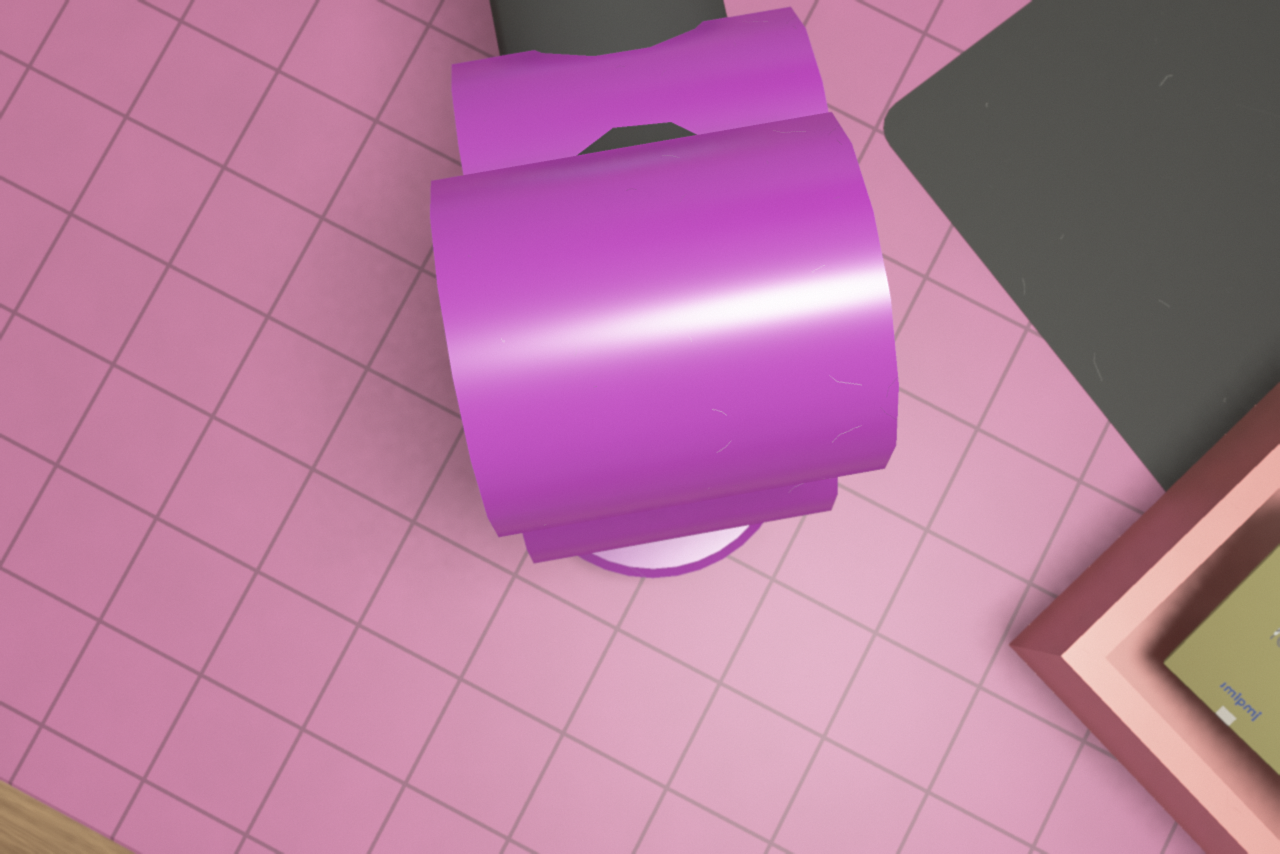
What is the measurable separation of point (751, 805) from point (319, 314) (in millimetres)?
282

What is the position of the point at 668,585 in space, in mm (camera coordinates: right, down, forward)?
(12, 68, 602)

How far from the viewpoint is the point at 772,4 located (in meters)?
0.627

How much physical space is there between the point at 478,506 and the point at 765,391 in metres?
0.320

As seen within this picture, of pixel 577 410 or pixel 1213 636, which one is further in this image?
pixel 1213 636

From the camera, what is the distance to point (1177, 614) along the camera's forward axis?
598 mm

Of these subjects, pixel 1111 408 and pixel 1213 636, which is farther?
pixel 1111 408

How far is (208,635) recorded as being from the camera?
0.599 metres

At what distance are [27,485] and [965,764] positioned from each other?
0.420 metres

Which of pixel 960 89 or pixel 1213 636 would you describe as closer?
pixel 1213 636

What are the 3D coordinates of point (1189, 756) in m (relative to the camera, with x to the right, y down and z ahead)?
(0.204, 0.123, 0.521)

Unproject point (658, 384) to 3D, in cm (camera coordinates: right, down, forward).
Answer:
(0.4, -0.9, 30.0)

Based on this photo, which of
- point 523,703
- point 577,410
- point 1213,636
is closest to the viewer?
point 577,410

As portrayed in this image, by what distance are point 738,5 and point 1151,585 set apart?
1.003 feet

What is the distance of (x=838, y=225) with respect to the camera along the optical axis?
0.299m

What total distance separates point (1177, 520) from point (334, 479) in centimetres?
34.9

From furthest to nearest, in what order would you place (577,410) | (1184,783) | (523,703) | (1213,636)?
(523,703) → (1213,636) → (1184,783) → (577,410)

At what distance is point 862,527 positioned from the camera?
60.4 centimetres

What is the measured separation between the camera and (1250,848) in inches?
20.38

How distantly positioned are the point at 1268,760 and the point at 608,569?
0.880 feet

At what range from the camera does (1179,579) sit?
52.7cm

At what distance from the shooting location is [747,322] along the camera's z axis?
29.7 centimetres

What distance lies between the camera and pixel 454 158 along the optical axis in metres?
0.619
